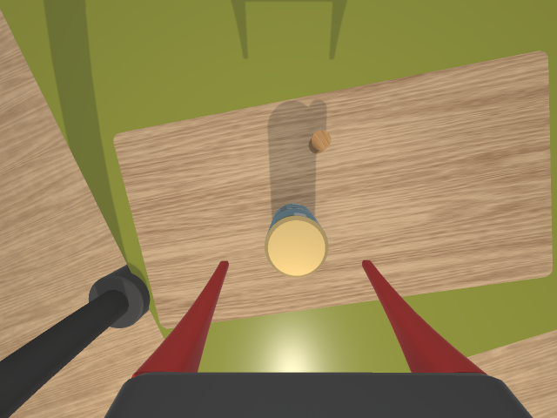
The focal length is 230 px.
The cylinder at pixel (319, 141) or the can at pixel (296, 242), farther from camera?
The cylinder
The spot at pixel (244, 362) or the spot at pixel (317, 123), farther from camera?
The spot at pixel (244, 362)
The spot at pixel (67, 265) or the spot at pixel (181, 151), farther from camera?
The spot at pixel (67, 265)
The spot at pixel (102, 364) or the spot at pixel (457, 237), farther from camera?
The spot at pixel (102, 364)
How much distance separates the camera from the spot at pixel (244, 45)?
Roughly 0.320 m
